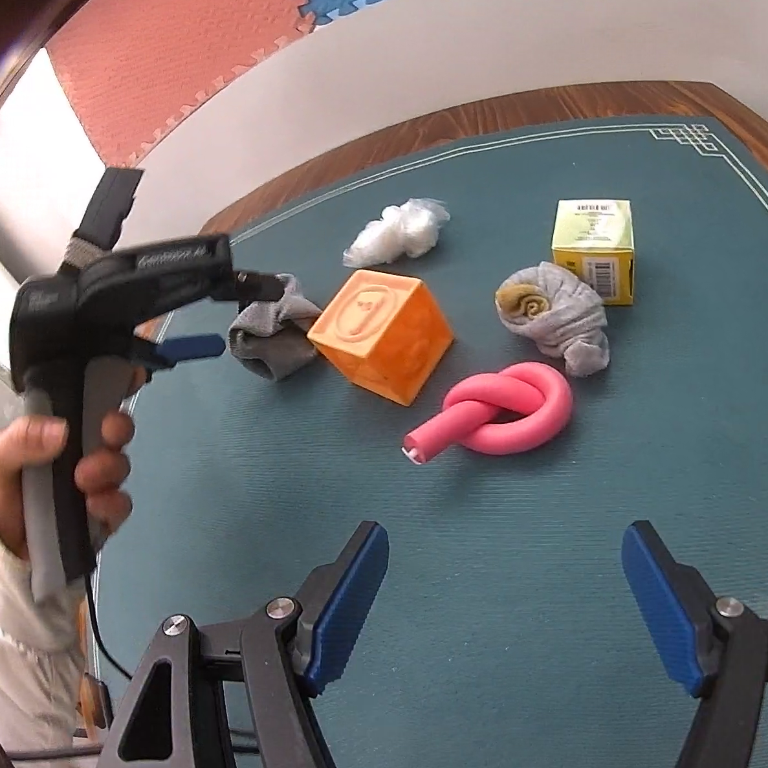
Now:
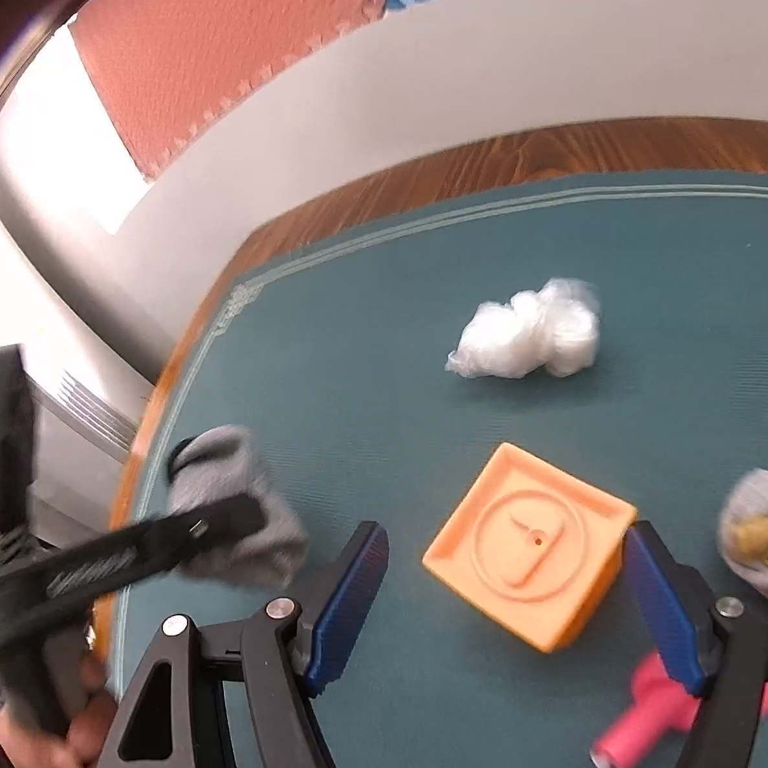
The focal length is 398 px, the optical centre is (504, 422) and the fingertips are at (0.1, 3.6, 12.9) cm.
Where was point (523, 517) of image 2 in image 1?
[362, 299]
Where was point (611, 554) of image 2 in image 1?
[406, 305]
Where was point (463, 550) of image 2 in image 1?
[330, 325]
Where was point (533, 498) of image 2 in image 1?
[370, 291]
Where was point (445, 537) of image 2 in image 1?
[321, 321]
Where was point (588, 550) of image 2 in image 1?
[394, 307]
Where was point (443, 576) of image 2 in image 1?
[317, 340]
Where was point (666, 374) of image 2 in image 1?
[488, 246]
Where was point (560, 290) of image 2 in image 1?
[415, 204]
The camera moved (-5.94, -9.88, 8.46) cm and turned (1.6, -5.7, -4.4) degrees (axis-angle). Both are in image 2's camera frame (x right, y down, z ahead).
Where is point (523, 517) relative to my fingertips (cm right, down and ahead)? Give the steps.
In image 1: (362, 299)
Lens distortion: too large to triangulate
Depth by eye ≈ 12.9 cm
Right of the camera = (x - centre x) * depth / focal length = (523 - 504) * 12.9 / 398 = 0.6 cm
Down from the camera = (y - centre y) * depth / focal length = (517 - 422) * 12.9 / 398 = 3.1 cm
From the fingertips = (right, down, depth) - fingertips = (0.6, 3.1, 12.9) - (0.1, 3.6, 12.9) = (0.5, -0.5, 0.0) cm
Would the fingertips close on that exact spot? yes
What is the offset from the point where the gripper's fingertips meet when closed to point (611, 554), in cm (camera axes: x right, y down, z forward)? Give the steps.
In image 1: (406, 305)
Lens distortion: too large to triangulate
Depth by eye ≈ 11.5 cm
Right of the camera ≈ 3.3 cm
Down from the camera ≈ 4.1 cm
From the fingertips = (right, down, depth) - fingertips = (3.3, 4.1, 11.5) - (0.1, 3.6, 12.9) = (3.2, 0.5, -1.4) cm
Would the fingertips close on that exact spot? maybe
